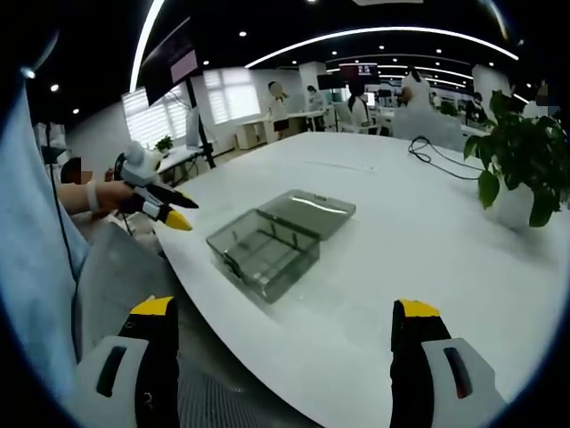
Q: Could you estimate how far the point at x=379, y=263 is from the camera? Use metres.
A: 0.254 m
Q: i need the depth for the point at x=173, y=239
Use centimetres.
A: 41.0 cm
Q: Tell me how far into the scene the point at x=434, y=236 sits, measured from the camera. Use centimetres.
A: 26.5 cm
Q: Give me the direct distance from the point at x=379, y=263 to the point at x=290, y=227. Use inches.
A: 6.1 in
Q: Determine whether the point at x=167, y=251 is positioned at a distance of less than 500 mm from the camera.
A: yes
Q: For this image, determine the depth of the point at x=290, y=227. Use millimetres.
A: 309 mm
